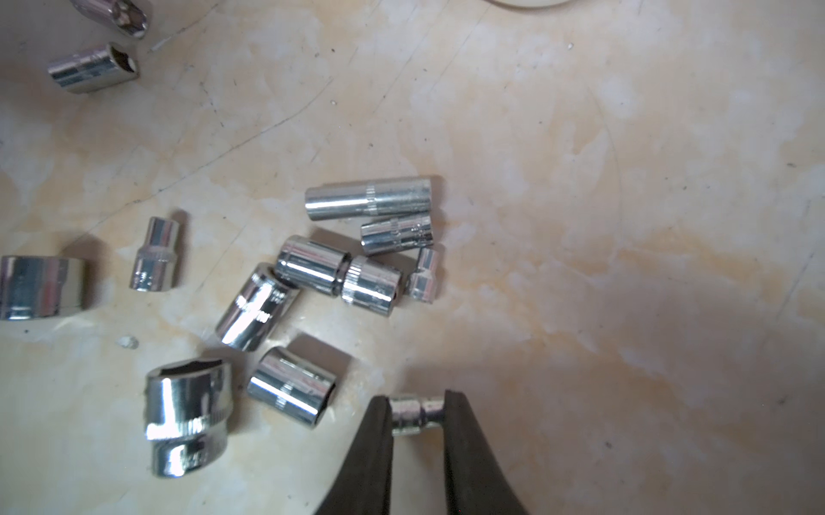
What is the maximum extent of the medium socket located at column 385, row 197 in centimeters?
Answer:
4.6 cm
Estimate the actual length of the short socket located at column 262, row 303. Measure in centimeters.
Answer:
2.8 cm
What width must the gripper clear to close on the short socket located at column 262, row 303 in centimeters?
Answer:
1.6 cm
